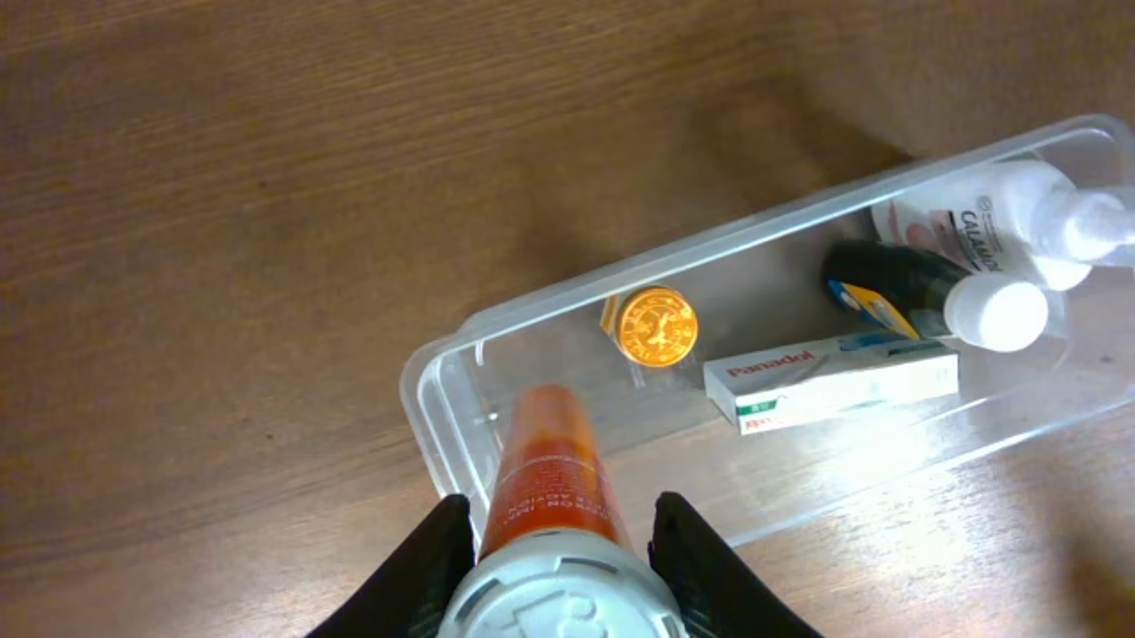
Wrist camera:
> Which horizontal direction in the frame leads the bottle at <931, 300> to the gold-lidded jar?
left
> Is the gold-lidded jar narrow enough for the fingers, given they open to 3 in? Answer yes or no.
yes
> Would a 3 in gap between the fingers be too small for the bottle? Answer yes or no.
no
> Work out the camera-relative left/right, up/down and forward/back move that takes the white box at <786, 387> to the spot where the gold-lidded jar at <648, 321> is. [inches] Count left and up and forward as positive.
(2.8, 1.3, -0.6)
